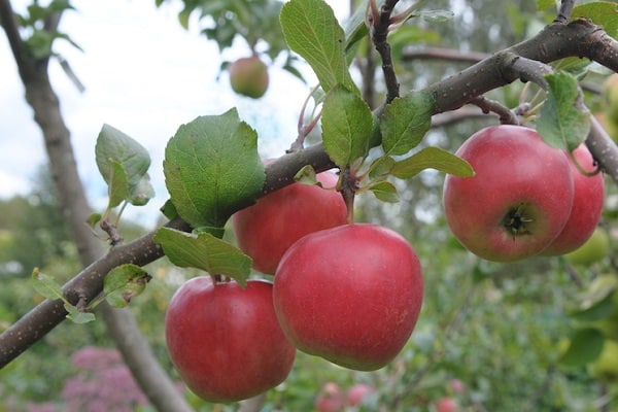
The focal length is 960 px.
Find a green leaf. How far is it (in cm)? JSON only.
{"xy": [213, 169], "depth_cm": 46.6}
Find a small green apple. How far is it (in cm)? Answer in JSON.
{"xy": [590, 249], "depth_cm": 98.4}
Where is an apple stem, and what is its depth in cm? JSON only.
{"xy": [348, 193], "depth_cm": 48.2}
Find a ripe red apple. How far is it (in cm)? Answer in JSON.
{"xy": [349, 295], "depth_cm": 44.2}
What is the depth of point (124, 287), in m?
0.48
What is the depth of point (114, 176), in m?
0.51
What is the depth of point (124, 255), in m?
0.49
